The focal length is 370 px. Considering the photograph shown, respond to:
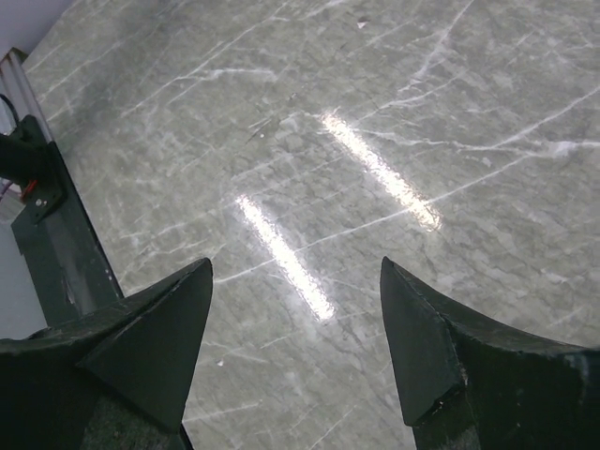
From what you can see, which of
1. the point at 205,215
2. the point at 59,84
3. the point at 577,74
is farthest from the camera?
the point at 59,84

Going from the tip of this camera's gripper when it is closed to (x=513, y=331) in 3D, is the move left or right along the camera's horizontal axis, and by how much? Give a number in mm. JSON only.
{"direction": "right", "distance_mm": 51}

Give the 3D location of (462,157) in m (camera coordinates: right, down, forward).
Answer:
(0.135, -0.058, 0.321)

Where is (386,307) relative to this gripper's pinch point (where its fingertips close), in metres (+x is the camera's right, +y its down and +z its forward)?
(0.035, 0.013, -0.012)

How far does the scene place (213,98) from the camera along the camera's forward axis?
1.493 feet

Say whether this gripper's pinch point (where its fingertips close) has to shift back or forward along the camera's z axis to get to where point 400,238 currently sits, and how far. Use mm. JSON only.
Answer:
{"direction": "forward", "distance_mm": 178}

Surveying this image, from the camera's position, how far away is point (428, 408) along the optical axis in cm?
8.9

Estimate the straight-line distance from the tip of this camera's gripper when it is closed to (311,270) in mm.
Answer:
207

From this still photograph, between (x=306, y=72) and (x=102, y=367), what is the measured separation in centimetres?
38.9

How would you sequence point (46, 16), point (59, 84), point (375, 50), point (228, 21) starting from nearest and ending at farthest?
point (375, 50) < point (228, 21) < point (59, 84) < point (46, 16)

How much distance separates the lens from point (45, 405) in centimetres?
5.9

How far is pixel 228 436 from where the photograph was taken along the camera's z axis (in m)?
0.35

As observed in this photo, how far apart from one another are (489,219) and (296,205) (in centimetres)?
17.8

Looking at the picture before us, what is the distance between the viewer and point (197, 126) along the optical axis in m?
0.46

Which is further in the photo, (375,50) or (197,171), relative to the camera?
(197,171)

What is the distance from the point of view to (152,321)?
95 mm

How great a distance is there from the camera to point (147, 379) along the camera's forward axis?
0.09 m

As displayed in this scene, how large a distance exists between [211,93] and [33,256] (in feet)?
1.15

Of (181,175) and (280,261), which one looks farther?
(181,175)

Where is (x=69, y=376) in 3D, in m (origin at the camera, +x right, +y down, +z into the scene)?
(-0.041, 0.026, 0.063)

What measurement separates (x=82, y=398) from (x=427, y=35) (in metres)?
0.40

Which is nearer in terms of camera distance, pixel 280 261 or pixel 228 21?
pixel 280 261

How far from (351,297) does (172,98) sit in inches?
13.82

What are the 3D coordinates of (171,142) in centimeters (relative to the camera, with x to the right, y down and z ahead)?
(-17.4, -10.2, 46.8)

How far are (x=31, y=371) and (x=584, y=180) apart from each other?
1.132 ft

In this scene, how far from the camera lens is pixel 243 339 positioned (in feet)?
1.20

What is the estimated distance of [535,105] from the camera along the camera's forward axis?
306 mm
